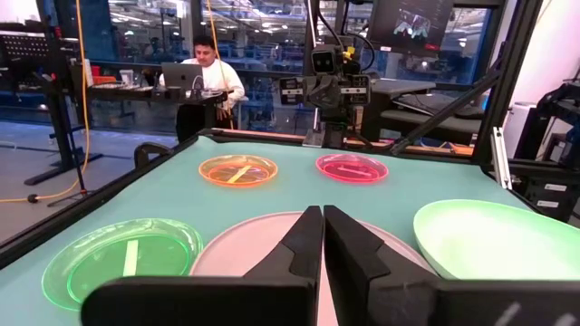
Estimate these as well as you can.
Am I closer to the small translucent green plate near (148,247) or to the light green plate near (486,240)? small translucent green plate
